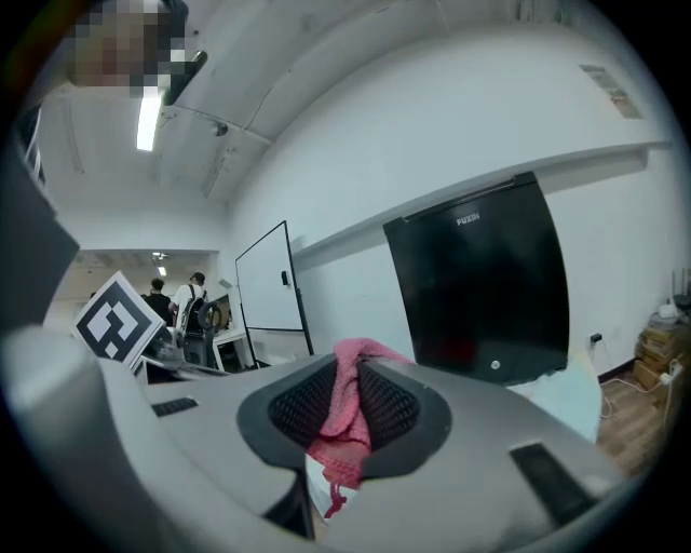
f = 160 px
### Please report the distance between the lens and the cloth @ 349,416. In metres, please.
0.09 metres

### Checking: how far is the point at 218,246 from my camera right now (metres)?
2.36 metres

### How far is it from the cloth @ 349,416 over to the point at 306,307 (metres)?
1.53 metres

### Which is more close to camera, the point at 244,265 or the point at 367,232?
the point at 367,232

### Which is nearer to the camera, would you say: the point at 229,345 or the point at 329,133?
the point at 329,133

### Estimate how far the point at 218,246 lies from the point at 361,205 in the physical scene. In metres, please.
2.65 metres

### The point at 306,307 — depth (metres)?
1.55 metres

